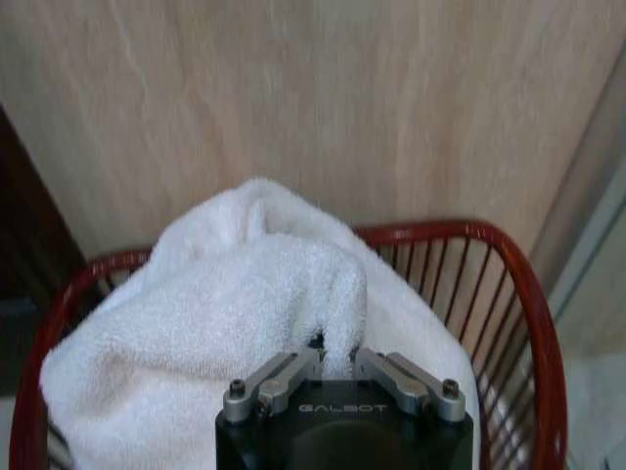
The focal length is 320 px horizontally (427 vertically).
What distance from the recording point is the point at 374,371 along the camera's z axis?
15.0cm
